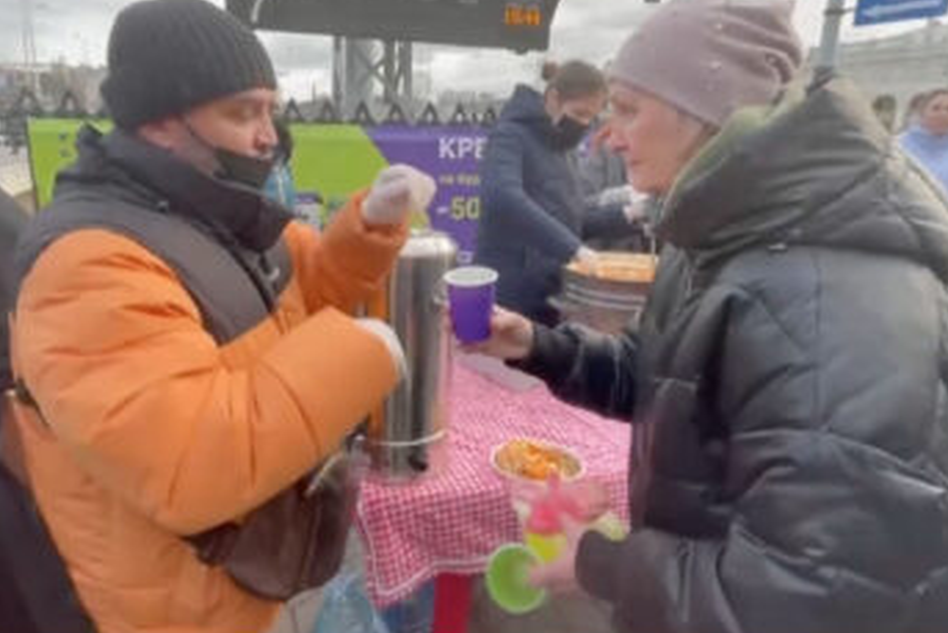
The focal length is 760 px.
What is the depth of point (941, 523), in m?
0.75
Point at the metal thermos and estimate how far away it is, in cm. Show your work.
Position in the image: (424, 363)
Edges: (404, 479), (429, 233)
Size in the image = √((429 - 404)² + (479 - 233)²) = 247 px
Actual size ≈ 40.8 cm
Distance = focal length × actual size / size in the image = 760 × 40.8 / 247 = 125.5 cm
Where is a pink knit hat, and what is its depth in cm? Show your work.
Position in the image: (711, 53)
Edges: (612, 64), (800, 45)
Size in the image = √((800 - 612)² + (64 - 45)²) = 189 px
Actual size ≈ 24.5 cm
Distance = focal length × actual size / size in the image = 760 × 24.5 / 189 = 98.5 cm
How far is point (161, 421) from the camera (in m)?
0.78
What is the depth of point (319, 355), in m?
0.84
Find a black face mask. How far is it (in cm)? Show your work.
Position in the image: (236, 164)
Edges: (186, 125), (269, 178)
Size in the image = √((269 - 186)² + (178 - 125)²) = 98 px
Actual size ≈ 13.5 cm
Distance = focal length × actual size / size in the image = 760 × 13.5 / 98 = 104.7 cm
